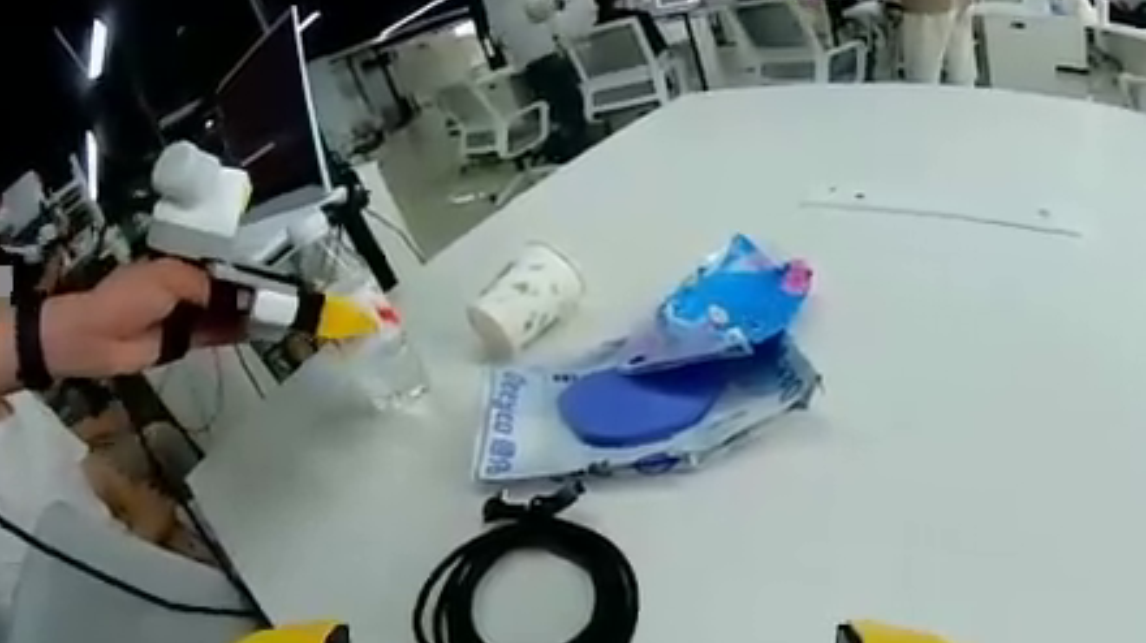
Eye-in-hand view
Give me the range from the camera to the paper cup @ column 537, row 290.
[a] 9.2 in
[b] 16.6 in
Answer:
b
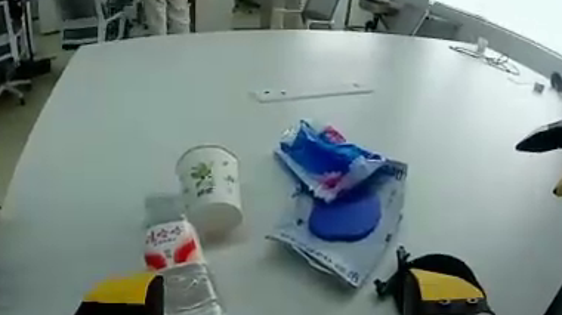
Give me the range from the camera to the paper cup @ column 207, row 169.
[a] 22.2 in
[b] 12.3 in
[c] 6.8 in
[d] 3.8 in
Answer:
b
